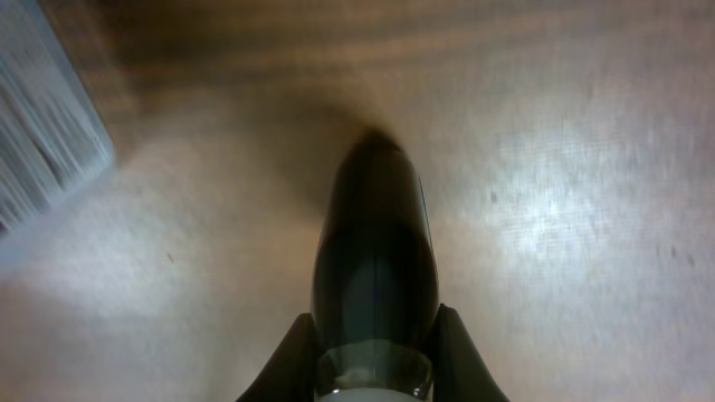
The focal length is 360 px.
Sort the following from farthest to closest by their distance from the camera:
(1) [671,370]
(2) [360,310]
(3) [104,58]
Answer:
(1) [671,370] > (3) [104,58] > (2) [360,310]

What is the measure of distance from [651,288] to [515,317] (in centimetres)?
6.5

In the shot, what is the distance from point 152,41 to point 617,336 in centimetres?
25.5

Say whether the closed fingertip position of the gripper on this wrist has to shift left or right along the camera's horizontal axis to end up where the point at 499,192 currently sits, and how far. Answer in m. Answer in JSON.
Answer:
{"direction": "right", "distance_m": 0.060}

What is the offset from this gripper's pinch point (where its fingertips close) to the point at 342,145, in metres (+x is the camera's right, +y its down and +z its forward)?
(-0.004, -0.055, 0.044)

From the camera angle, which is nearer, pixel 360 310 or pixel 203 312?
pixel 360 310

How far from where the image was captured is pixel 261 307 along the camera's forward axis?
0.187m

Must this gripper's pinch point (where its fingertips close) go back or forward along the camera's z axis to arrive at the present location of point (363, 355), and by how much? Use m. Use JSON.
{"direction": "back", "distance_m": 0.026}

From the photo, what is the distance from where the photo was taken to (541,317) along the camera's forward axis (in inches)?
7.33

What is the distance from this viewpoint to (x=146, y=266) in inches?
6.86

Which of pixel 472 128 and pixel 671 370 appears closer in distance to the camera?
pixel 472 128

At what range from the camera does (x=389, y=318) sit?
0.243 feet

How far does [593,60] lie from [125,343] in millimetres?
263

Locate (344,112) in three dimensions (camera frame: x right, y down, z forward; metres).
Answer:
(-0.004, -0.032, 0.132)

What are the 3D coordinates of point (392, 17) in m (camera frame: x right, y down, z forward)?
(0.012, -0.058, 0.115)

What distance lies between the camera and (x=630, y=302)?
0.179 metres

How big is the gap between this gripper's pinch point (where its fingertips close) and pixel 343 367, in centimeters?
2.6

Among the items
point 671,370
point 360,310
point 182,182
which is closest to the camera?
point 360,310

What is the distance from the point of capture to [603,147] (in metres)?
0.137

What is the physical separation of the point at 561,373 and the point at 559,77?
6.92 inches

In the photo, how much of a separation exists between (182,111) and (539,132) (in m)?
0.132

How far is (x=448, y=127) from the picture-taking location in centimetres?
13.4

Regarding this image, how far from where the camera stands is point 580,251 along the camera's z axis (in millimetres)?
163

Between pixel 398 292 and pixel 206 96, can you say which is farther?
pixel 206 96

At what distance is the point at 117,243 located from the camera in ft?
0.550

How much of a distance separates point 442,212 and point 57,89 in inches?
5.68

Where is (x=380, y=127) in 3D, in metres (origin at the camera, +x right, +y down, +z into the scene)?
(0.010, -0.027, 0.135)
